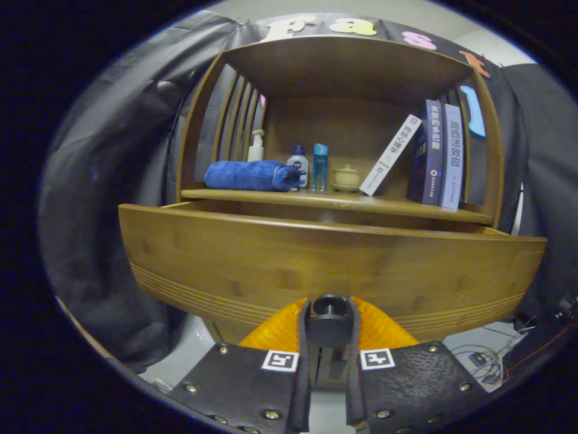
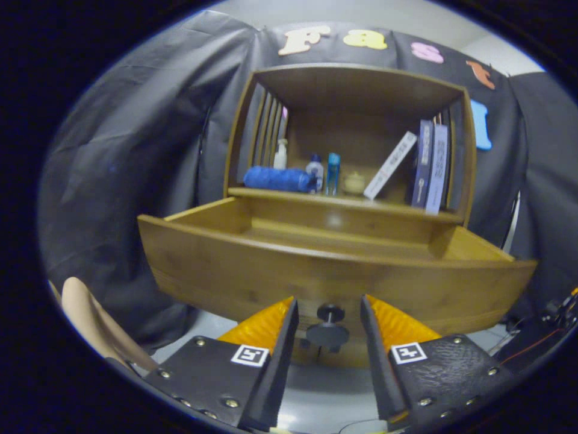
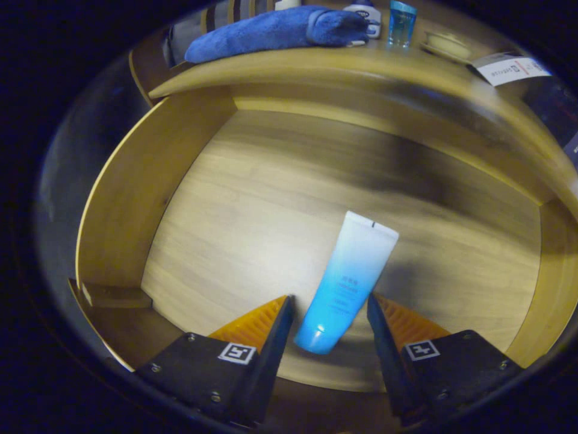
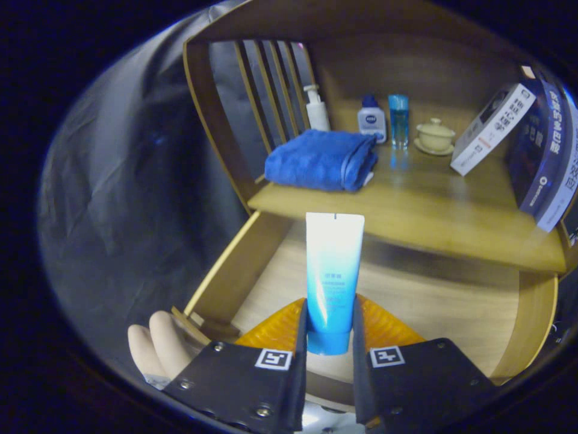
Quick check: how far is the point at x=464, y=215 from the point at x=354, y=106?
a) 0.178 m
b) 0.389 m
b
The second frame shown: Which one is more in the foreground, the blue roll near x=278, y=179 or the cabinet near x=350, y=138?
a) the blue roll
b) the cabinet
a
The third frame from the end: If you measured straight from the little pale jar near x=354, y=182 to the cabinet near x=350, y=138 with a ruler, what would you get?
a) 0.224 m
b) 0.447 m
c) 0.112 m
a
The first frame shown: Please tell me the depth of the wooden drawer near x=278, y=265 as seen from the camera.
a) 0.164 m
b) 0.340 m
a
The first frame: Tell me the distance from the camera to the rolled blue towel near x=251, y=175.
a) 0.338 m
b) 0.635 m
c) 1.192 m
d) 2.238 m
a
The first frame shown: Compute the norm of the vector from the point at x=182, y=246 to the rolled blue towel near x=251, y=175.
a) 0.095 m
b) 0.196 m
b
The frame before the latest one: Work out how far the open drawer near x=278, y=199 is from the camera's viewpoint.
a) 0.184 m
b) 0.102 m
a
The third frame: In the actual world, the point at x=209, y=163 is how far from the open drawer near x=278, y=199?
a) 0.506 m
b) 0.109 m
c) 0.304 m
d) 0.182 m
b
